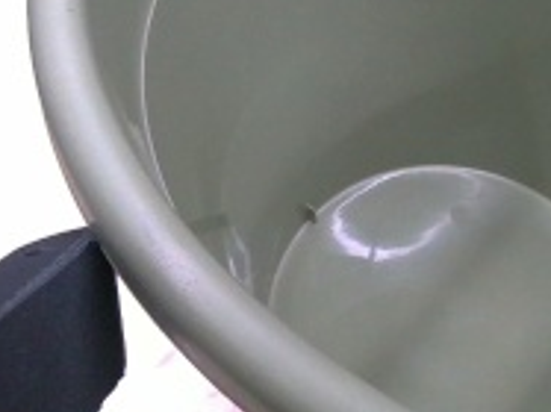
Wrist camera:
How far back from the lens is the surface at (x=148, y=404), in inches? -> 10.5 inches
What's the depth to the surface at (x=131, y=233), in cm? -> 8.1 centimetres
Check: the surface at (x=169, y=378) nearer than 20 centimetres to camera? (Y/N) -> N
